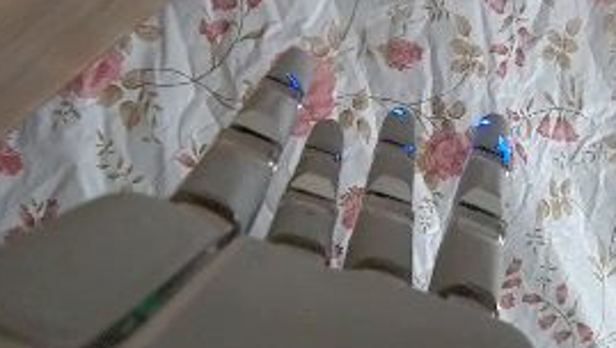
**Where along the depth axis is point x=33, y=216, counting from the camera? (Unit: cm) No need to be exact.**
55 centimeters

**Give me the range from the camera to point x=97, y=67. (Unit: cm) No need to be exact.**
54 centimeters

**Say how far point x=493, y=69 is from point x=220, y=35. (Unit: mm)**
294 millimeters

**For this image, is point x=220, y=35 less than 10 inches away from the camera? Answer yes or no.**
no

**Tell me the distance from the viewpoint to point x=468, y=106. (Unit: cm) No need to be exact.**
56 centimeters

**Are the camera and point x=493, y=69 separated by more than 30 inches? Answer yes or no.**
no

